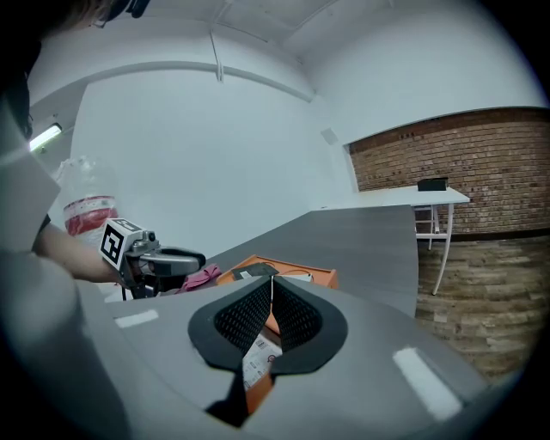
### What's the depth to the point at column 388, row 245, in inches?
13.1

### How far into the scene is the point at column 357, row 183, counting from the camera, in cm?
156.5

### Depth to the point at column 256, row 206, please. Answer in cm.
84.4

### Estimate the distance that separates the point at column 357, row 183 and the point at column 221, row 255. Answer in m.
1.812

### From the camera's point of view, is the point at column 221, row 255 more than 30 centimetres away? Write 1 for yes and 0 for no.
1

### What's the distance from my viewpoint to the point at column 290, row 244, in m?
0.580

